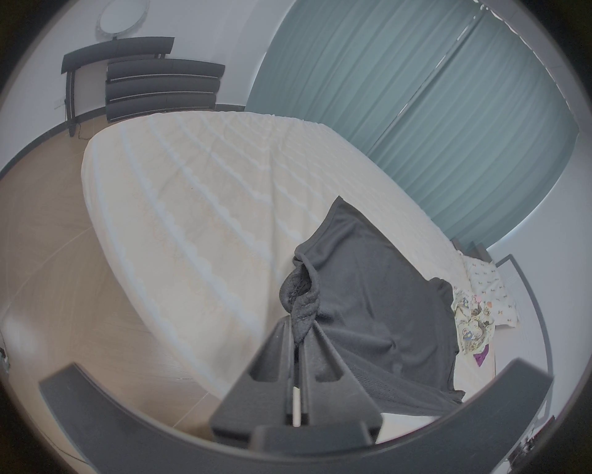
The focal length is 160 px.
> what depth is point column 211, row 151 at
It's 30.6 centimetres away.
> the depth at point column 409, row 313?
Close to 27.7 centimetres.
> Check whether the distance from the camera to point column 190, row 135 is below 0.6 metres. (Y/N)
Y
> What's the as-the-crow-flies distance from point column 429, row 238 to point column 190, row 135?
Just about 110.2 centimetres.
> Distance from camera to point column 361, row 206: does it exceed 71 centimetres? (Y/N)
N
